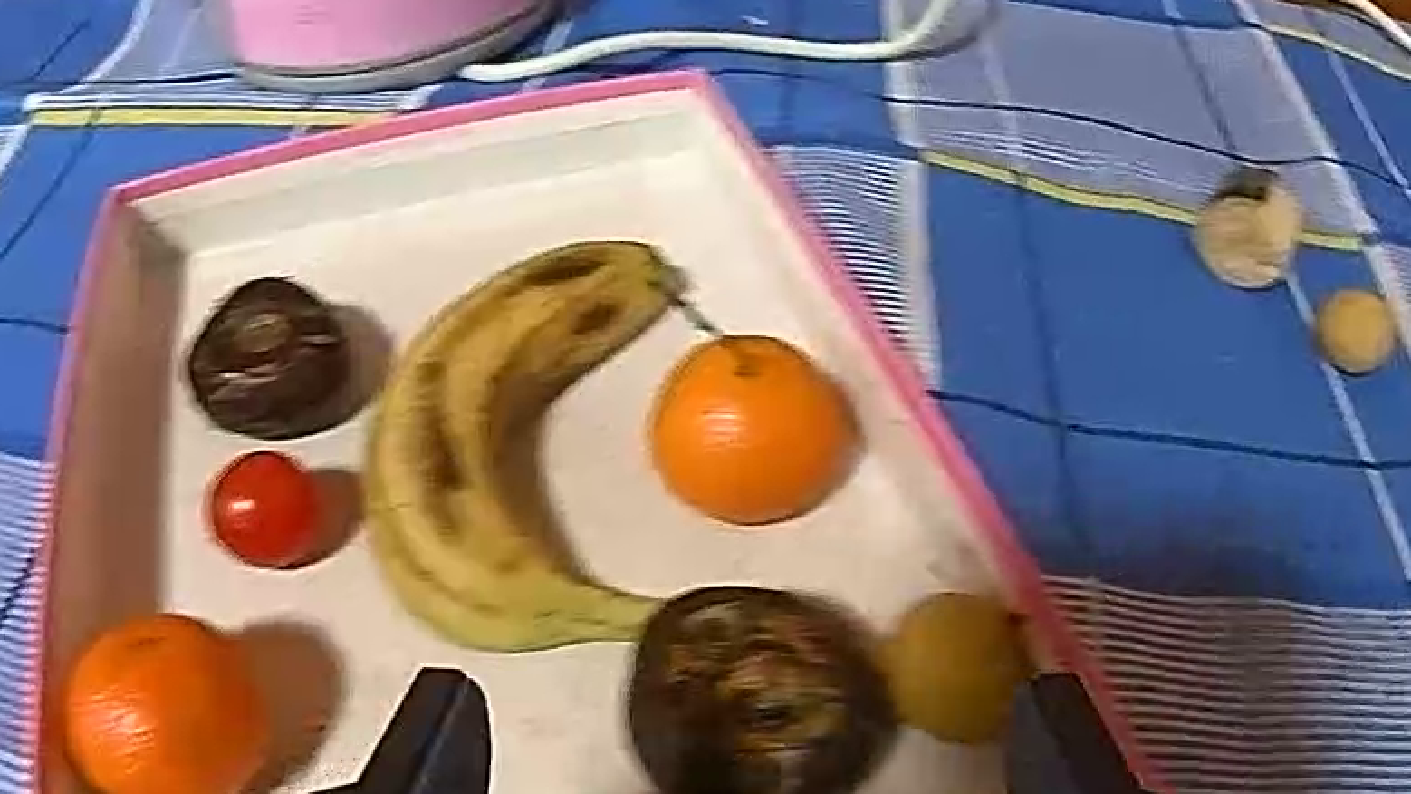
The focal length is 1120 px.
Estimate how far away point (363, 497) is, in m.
0.224
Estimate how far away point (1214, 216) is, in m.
0.321
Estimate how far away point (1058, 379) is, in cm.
28.9
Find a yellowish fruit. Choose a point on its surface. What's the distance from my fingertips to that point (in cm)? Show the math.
Where the fingertips would meet: at (741, 685), depth ≈ 13.1 cm
Yellowish fruit: at (962, 668), depth ≈ 19.8 cm
Forward = object depth − fingertip depth = 19.8 − 13.1 = 6.7 cm
Right of the fingertips ≈ 4.1 cm
Down from the fingertips ≈ 1.5 cm
Straight-line distance = √(forward² + right² + down²) = √(6.7² + 4.1² + 1.5²) = 8.0 cm
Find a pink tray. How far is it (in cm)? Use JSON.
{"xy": [111, 405], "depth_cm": 24.8}
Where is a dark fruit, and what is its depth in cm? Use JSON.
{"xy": [274, 359], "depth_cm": 24.7}
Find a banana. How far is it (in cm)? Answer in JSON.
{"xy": [482, 459], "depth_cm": 22.7}
